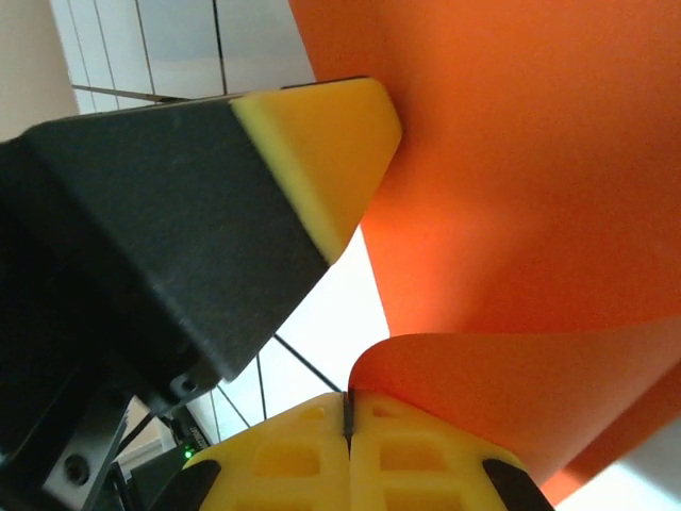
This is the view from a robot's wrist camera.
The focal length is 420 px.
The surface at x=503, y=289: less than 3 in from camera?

no

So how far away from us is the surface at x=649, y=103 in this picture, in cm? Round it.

The camera sees the surface at x=649, y=103 at a depth of 6 cm.

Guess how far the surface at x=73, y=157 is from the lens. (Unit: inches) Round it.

The estimated depth of the surface at x=73, y=157 from the camera is 3 in.

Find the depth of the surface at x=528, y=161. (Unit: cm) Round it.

From the viewpoint of this photo, the surface at x=528, y=161 is 8 cm away.

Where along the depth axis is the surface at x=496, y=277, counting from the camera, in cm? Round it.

The surface at x=496, y=277 is at a depth of 9 cm.

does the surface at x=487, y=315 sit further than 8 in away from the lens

no

